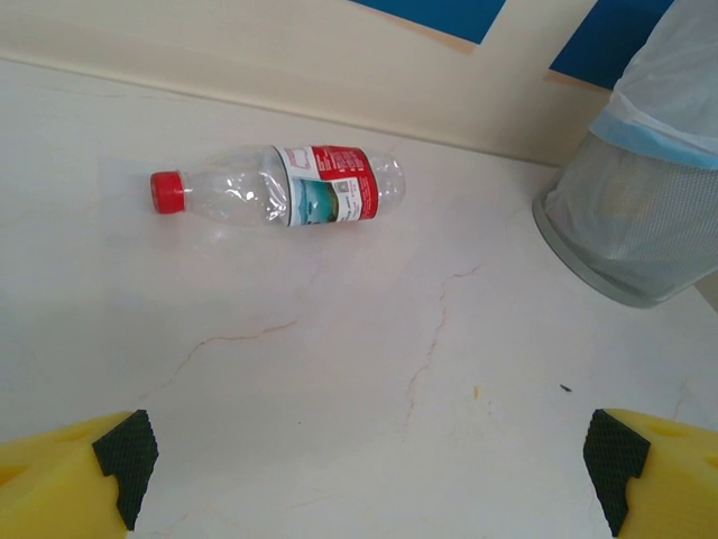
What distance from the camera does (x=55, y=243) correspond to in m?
0.299

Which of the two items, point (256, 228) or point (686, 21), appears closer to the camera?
point (256, 228)

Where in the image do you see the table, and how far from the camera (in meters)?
(336,371), 0.322 meters

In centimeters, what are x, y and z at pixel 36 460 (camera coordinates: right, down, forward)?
(-5.2, 3.1, 7.1)

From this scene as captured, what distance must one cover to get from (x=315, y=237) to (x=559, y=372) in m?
0.260

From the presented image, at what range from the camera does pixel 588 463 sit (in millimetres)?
93

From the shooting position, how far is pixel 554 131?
0.703 m

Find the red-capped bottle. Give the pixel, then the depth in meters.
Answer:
(279, 190), 0.357 meters

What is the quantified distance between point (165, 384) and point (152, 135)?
0.800 feet

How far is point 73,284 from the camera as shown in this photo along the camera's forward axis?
28.6cm

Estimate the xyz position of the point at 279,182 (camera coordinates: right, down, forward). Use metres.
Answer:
(-0.065, -0.070, 0.358)

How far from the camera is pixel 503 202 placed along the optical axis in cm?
57.7

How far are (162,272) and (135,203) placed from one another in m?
0.070

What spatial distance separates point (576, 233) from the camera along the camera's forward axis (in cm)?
52.3

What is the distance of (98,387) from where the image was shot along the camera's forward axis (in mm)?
253

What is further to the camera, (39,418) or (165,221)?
(165,221)

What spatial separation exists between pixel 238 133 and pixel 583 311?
0.421 meters

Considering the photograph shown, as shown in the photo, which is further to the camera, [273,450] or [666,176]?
[666,176]

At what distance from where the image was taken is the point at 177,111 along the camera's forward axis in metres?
0.435
